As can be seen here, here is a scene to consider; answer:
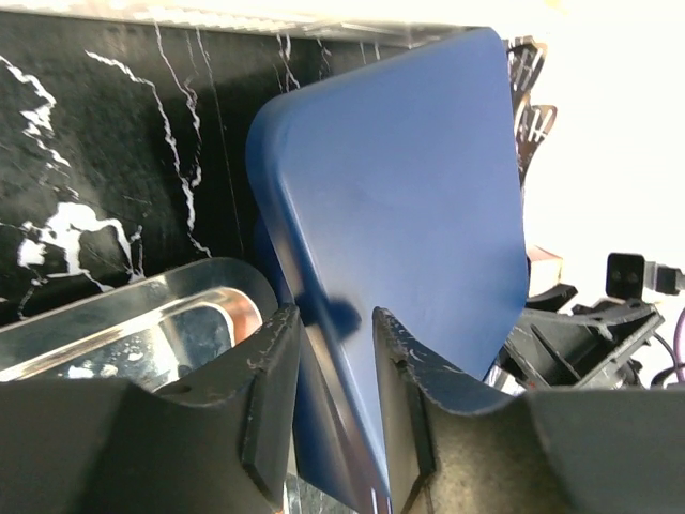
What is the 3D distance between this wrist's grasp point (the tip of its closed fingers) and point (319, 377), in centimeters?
3.0

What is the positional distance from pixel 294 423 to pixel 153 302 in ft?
0.327

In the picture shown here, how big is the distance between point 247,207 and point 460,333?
12.1 centimetres

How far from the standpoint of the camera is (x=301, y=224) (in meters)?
0.127

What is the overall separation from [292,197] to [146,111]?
62mm

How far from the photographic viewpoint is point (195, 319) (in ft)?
0.549

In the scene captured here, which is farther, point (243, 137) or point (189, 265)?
point (243, 137)

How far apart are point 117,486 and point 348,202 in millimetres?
113

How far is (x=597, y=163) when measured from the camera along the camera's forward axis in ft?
1.844

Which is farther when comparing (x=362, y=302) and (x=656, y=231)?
(x=656, y=231)

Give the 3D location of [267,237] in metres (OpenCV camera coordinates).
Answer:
(-0.033, -0.010, 0.180)

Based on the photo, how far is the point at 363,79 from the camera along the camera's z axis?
14.7 centimetres

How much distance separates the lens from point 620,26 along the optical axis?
50.3cm

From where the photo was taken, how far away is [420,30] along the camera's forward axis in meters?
0.215

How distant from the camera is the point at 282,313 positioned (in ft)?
0.445

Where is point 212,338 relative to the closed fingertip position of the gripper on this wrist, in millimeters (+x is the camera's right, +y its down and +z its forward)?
(-54, 14, 26)

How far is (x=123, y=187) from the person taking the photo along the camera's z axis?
0.451 feet

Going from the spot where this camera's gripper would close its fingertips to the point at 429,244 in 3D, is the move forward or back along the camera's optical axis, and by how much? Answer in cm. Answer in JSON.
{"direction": "forward", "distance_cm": 2.9}

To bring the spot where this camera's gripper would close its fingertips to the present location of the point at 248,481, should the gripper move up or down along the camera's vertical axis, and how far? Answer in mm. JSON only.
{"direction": "down", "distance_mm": 20}

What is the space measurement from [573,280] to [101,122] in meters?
0.664

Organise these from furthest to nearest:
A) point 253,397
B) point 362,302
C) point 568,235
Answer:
point 568,235 > point 362,302 > point 253,397

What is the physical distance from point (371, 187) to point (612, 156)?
54.3cm

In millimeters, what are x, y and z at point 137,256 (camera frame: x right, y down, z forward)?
(-72, -2, 145)

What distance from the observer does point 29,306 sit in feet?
0.394

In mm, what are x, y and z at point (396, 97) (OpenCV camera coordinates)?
(20, -62, 159)

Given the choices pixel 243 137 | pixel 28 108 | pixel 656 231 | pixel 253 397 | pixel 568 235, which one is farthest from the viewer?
pixel 568 235

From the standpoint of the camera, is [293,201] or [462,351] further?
[462,351]
